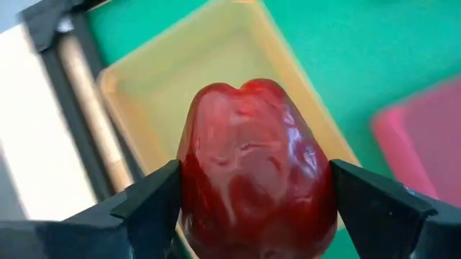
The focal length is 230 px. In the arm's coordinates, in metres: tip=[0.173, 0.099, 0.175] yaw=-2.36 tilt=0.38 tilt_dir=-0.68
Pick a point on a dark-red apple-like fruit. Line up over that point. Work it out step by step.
Dark-red apple-like fruit: pixel (253, 165)
Going straight down, the gripper lands at: (254, 172)
Error right in the picture ~ -0.001 m
Error up in the picture ~ 0.006 m
Picture right, in the arm's axes = (cos(yaw), sin(yaw)) = (cos(-2.36), sin(-2.36)) = (-0.710, -0.704)
Picture up, in the arm's axes = (-sin(yaw), cos(yaw)) = (0.704, -0.710)
Move = error right * picture right + error up * picture up = -0.001 * (-0.710, -0.704) + 0.006 * (0.704, -0.710) = (0.005, -0.004) m
Goal = tip + move = (0.173, 0.099) + (0.005, -0.004) = (0.178, 0.095) m
Length of the move = sqrt(0.005**2 + (-0.004)**2) = 0.006 m
Lined up already (within 0.02 m)? 0.006 < 0.02, so yes
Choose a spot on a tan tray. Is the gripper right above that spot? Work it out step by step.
Tan tray: pixel (155, 93)
Going straight down, the gripper lands at: (254, 172)
Error right in the picture ~ -0.118 m
Error up in the picture ~ 0.075 m
Picture right, in the arm's axes = (cos(yaw), sin(yaw)) = (cos(-2.36), sin(-2.36)) = (-0.710, -0.704)
Picture up, in the arm's axes = (-sin(yaw), cos(yaw)) = (0.704, -0.710)
Move = error right * picture right + error up * picture up = -0.118 * (-0.710, -0.704) + 0.075 * (0.704, -0.710) = (0.137, 0.030) m
Goal = tip + move = (0.173, 0.099) + (0.137, 0.030) = (0.310, 0.129) m
Length of the move = sqrt(0.137**2 + 0.030**2) = 0.140 m
Lined up (within 0.02 m)? 0.140 >= 0.02, so no
